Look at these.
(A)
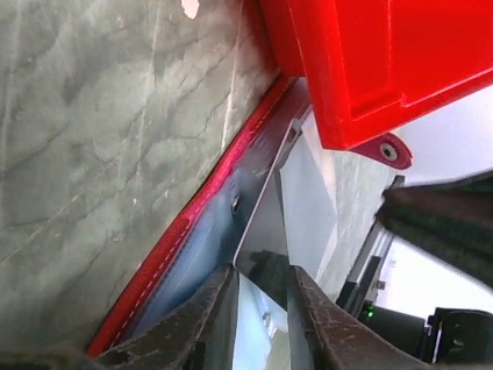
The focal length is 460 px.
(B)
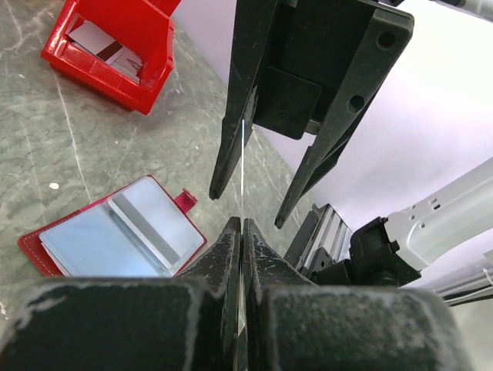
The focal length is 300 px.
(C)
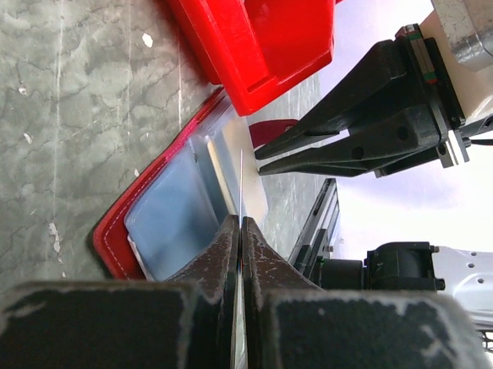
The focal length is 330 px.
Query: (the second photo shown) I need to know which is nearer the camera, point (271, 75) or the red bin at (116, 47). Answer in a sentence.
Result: Of point (271, 75) and the red bin at (116, 47), the shallower in depth is point (271, 75).
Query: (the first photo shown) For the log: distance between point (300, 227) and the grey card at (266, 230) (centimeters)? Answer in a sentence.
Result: The actual distance between point (300, 227) and the grey card at (266, 230) is close to 3 cm.
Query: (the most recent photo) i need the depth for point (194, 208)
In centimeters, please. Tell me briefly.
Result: Point (194, 208) lies at roughly 18 cm from the camera.
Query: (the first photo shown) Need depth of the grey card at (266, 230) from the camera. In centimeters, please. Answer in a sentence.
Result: As far as I can tell, the grey card at (266, 230) is 16 cm from the camera.
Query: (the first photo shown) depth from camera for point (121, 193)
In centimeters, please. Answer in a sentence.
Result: Seen from the camera, point (121, 193) lies at a depth of 11 cm.
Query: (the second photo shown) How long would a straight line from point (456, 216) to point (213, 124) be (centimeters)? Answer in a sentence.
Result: Taking depth into account, point (456, 216) and point (213, 124) are 38 cm apart.
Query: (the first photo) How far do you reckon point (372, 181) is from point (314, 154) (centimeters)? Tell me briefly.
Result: The distance of point (372, 181) from point (314, 154) is about 24 cm.
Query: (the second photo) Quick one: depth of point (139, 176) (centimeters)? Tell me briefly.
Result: Measured from the camera, point (139, 176) is 34 cm away.
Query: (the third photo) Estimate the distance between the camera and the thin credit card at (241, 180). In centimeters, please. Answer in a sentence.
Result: The distance from the camera to the thin credit card at (241, 180) comes out to 22 cm.
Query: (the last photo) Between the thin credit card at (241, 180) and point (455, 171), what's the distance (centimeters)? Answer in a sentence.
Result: The distance of the thin credit card at (241, 180) from point (455, 171) is about 55 cm.
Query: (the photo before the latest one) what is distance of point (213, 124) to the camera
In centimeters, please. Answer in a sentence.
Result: The estimated depth of point (213, 124) from the camera is 53 cm.
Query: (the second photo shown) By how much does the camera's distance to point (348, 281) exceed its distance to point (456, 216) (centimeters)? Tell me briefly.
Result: The extra depth of point (348, 281) over point (456, 216) is 8 cm.
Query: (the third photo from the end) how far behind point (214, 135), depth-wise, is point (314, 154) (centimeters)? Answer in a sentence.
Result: Taking point (214, 135) as the reference, point (314, 154) is farther away by 5 cm.
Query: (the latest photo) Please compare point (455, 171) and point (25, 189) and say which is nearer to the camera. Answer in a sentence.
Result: In the depth comparison of point (455, 171) and point (25, 189), the closer one is point (25, 189).
